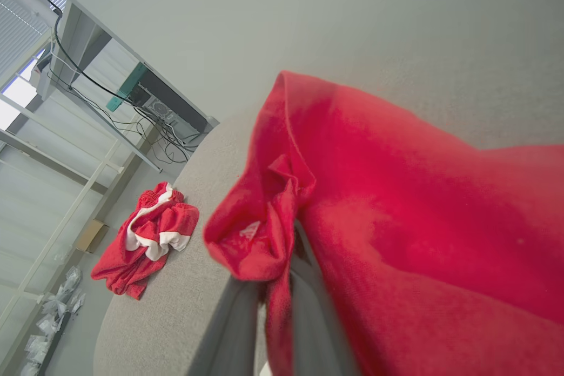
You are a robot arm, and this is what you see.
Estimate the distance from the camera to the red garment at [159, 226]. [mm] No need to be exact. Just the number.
307

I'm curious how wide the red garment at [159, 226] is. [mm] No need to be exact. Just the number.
59

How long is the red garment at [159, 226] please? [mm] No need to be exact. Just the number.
148

